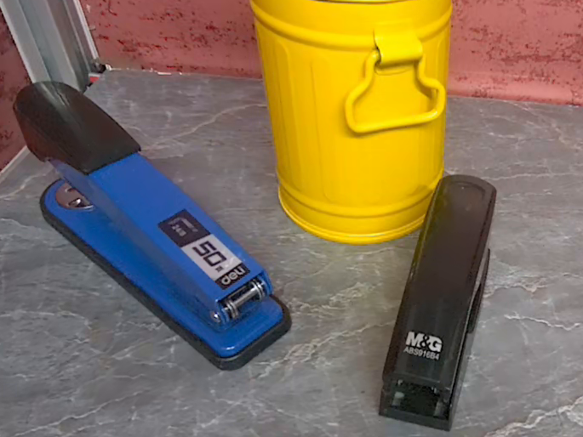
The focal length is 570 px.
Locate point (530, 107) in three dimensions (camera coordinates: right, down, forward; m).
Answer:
(0.167, -0.075, 0.383)

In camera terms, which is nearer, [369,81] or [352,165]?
[369,81]

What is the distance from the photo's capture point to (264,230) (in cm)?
31.2

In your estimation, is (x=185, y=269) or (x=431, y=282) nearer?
(x=431, y=282)

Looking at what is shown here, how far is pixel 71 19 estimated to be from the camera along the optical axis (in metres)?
0.474

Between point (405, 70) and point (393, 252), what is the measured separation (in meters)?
0.087

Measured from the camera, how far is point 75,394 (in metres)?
0.252

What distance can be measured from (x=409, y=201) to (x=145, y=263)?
12.2 centimetres

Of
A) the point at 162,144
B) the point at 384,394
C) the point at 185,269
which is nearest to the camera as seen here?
the point at 384,394

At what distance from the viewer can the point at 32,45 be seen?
46.2 cm

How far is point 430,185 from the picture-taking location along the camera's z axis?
0.938 ft

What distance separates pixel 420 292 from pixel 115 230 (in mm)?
151

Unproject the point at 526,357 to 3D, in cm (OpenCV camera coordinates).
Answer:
(10.1, 5.7, 23.0)

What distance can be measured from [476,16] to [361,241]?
7.98 inches

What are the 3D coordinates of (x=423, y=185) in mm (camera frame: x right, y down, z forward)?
(66, -15, 282)

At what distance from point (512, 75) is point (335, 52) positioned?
23.2cm

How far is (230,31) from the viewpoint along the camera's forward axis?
45.6cm

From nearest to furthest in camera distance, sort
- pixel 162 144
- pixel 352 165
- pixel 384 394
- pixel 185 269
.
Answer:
pixel 384 394, pixel 185 269, pixel 352 165, pixel 162 144

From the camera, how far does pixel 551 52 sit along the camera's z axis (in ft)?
1.304

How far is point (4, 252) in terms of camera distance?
32.1cm

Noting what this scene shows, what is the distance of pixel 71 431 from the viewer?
24.0 cm

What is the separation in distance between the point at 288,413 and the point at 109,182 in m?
0.117
